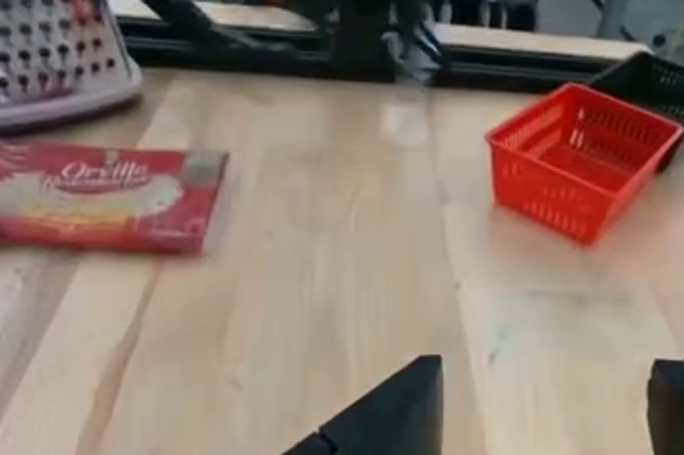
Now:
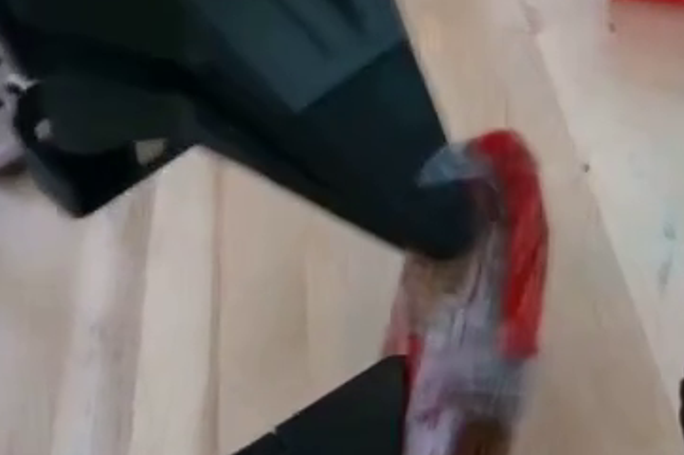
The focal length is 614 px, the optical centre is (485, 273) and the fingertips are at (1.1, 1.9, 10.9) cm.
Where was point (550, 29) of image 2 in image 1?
[453, 205]
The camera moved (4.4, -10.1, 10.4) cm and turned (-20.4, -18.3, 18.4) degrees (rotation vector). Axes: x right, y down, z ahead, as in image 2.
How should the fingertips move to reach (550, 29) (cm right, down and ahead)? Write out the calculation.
Match in image 1: (453, 205)
Lens distortion: small
Corrected for the turn = (453, 205) rotated by (20.4, 18.3, -18.4) degrees = (597, -58)
Parallax in y = -58 - 29 = -87 px
Pixels from centre = -58 - 273 = -331 px
Depth = (focal length × move down - pixels from centre × move ahead) / parallax = (614 × (-10.1) - (-331) × 10.4) / (-87) = (-6201.4 - (-3442.4)) / (-87) = -2759 / (-87) = 31.7 cm
Right of the camera = (x - centre x) × depth / focal length = (550 - 485) × 31.7 / 614 = 3.4 cm
Down from the camera = (y - centre y) × depth / focal length = (29 - 273) × 31.7 / 614 = -12.6 cm
From the fingertips = (right, down, depth) - fingertips = (3.4, -12.6, 31.7) - (1.1, 1.9, 10.9) = (2.3, -14.5, 20.8) cm
Between the fingers? no
